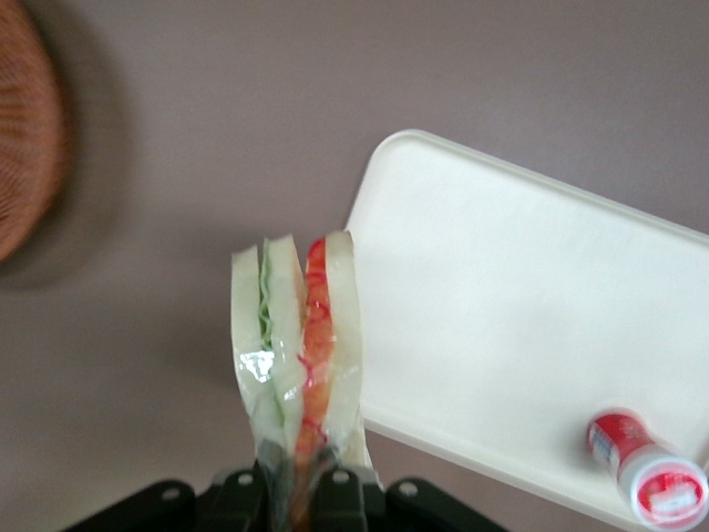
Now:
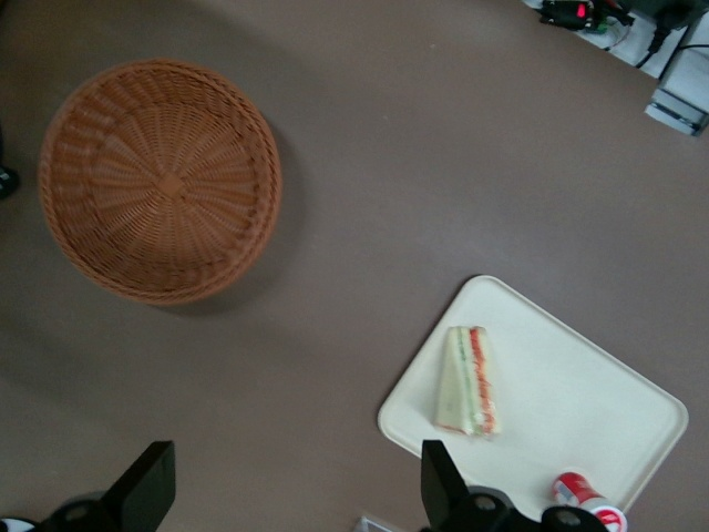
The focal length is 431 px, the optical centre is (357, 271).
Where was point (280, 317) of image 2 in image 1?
[136, 265]
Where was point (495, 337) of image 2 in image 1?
[445, 227]
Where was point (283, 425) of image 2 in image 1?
[181, 408]
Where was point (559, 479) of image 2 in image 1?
[595, 423]
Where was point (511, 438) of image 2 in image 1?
[503, 375]
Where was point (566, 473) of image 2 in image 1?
[604, 413]
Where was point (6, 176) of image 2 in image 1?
out of view
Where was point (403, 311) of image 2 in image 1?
[297, 219]
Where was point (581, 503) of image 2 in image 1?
[624, 461]
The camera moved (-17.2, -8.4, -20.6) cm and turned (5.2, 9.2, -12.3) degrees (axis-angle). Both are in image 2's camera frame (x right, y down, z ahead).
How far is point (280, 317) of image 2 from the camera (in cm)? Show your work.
Same point in image 1: (136, 265)
Lens distortion: small
With the camera's turn undone = (136, 265) rotated by (-5.2, -9.2, 12.3) degrees = (44, 246)
Shift in x = 44 - 280 = -236 px
Pixels from centre = 44 - 357 = -313 px
Depth = (focal length * move right - pixels from centre * move ahead) / shift = (431 * (-17.2) - (-313) * (-20.6)) / (-236) = (-7413.2 - 6447.8) / (-236) = -13861 / (-236) = 58.7 cm
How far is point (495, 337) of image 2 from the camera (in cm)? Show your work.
Same point in image 1: (445, 227)
Lens distortion: small
With the camera's turn undone = (445, 227) rotated by (-5.2, -9.2, 12.3) degrees = (378, 278)
Shift in x = 378 - 495 = -117 px
Pixels from centre = 378 - 357 = 21 px
Depth = (focal length * move right - pixels from centre * move ahead) / shift = (431 * (-17.2) - 21 * (-20.6)) / (-117) = (-7413.2 - (-432.6)) / (-117) = -6980.6 / (-117) = 59.7 cm
